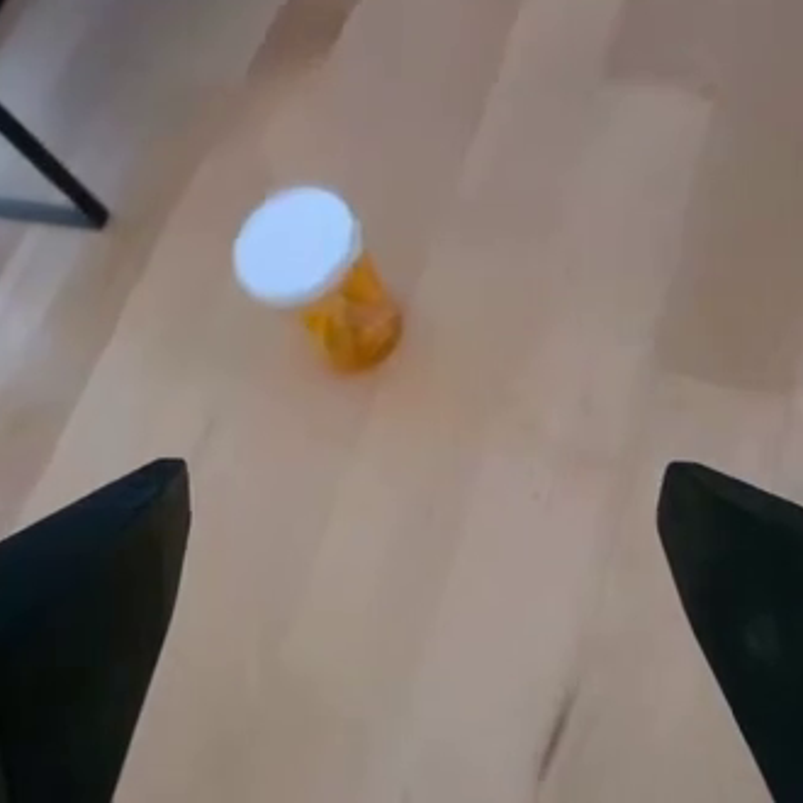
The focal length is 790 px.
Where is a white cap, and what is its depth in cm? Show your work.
Position in the image: (298, 244)
Endpoints: (250, 293), (342, 200)
Apparent span = sqrt((342 - 250)^2 + (293 - 200)^2) = 131 px
Physical span ≈ 4.6 cm
Depth = focal length * physical span / apparent span = 790 * 4.6 / 131 = 27.7 cm
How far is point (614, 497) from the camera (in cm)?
26.3
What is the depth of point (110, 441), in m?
0.350
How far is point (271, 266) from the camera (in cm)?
27.2
